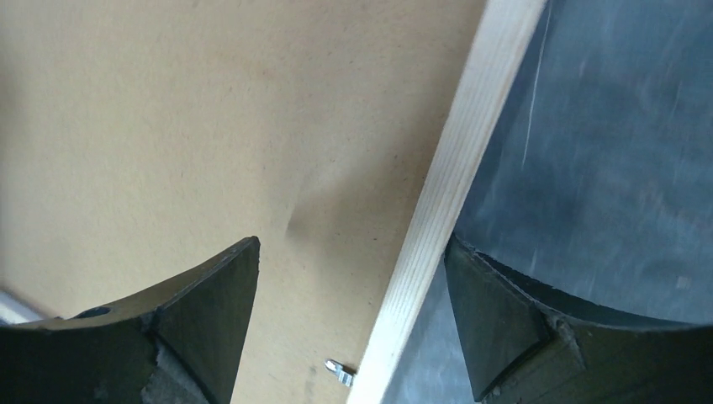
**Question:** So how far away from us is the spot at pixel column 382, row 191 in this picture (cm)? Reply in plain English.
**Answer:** The depth of the spot at pixel column 382, row 191 is 15.3 centimeters.

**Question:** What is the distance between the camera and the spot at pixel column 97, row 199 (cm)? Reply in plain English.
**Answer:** In camera coordinates, the spot at pixel column 97, row 199 has a depth of 21.6 centimeters.

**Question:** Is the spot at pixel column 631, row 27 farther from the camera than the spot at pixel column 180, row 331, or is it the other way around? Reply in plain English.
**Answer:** Comparing how far the spot at pixel column 631, row 27 and the spot at pixel column 180, row 331 are from the camera, the farther is the spot at pixel column 631, row 27.

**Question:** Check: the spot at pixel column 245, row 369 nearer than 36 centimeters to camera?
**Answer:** Yes

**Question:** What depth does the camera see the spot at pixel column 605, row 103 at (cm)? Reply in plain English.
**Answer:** The distance from the camera to the spot at pixel column 605, row 103 is 12.0 centimeters.

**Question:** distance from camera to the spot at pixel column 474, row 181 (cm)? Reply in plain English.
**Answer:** The camera sees the spot at pixel column 474, row 181 at a depth of 14.2 centimeters.

